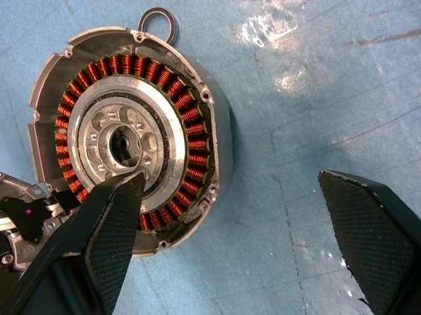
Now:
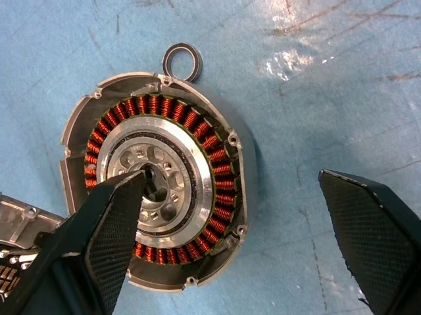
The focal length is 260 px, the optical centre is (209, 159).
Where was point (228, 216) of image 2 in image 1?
[201, 177]
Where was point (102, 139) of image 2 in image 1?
[74, 102]
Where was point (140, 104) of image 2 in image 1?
[113, 63]
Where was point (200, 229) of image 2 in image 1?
[173, 192]
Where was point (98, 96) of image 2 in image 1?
[68, 54]
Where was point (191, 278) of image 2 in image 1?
[163, 242]
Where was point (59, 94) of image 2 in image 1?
[30, 63]
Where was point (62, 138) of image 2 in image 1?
[31, 99]
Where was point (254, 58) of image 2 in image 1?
[230, 23]
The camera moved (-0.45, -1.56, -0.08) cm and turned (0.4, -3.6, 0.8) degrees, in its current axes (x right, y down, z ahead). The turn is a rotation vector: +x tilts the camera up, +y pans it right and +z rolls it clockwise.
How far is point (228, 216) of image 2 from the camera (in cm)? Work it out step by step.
Match in image 1: (201, 177)
Lens distortion: small
Without the rotation = (201, 177) rotated by (-0.4, 3.6, -0.8) degrees = (218, 179)
Disparity in y = 179 - 216 = -37 px
Pixels from centre = 179 - 159 = 20 px
Depth = (focal length · move down - pixels from centre · move ahead) / disparity = (260 · (-1.56) - 20 · (-0.08)) / (-37) = (-405.6 - (-1.6)) / (-37) = -404 / (-37) = 10.9 cm
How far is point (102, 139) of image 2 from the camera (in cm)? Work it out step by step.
Match in image 1: (74, 102)
Lens distortion: small
Without the rotation = (74, 102) rotated by (-0.4, 3.6, -0.8) degrees = (94, 107)
Disparity in y = 107 - 139 = -32 px
Pixels from centre = 107 - 159 = -52 px
Depth = (focal length · move down - pixels from centre · move ahead) / disparity = (260 · (-1.56) - (-52) · (-0.08)) / (-32) = (-405.6 - 4.16) / (-32) = -409.76 / (-32) = 12.8 cm
